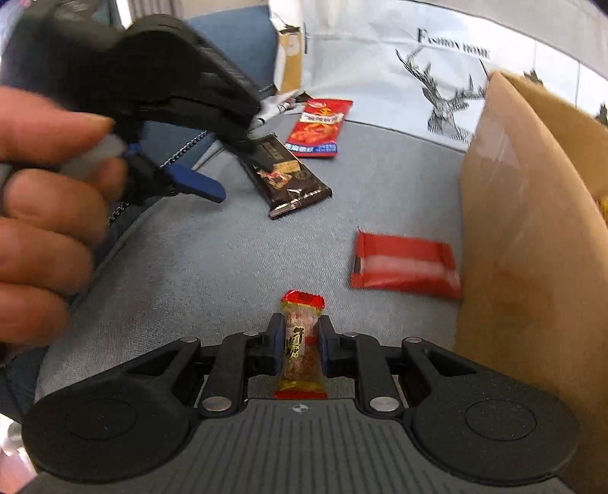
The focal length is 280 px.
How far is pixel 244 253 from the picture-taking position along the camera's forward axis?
0.210 m

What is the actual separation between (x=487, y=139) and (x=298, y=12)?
13.61 inches

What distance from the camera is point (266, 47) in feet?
1.040

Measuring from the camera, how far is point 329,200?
0.807 ft

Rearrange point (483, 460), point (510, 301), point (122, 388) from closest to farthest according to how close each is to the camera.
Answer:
point (483, 460) < point (122, 388) < point (510, 301)

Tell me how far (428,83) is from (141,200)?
1.411 feet

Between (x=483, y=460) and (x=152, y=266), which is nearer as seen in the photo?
(x=483, y=460)

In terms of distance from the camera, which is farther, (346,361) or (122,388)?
(346,361)

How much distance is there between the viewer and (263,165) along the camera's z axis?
187 millimetres

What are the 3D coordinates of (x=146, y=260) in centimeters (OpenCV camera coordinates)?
(-12.4, 0.4, 20.5)

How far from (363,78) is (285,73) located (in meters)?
0.131

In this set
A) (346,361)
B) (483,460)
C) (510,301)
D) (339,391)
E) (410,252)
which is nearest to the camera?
(483,460)

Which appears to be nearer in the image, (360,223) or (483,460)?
(483,460)

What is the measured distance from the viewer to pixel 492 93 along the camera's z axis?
7.22 inches

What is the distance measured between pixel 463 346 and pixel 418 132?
287 millimetres

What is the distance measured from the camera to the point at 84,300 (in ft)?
0.595

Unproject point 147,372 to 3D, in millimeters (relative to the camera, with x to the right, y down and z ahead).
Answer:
(-46, 35, 70)

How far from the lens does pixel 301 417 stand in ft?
0.176

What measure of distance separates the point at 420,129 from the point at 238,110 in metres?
0.296

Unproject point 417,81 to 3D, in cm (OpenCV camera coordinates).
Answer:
(18.4, -27.4, 36.1)

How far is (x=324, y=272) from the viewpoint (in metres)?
0.197

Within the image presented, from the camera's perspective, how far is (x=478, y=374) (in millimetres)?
61

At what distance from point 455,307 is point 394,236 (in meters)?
0.071
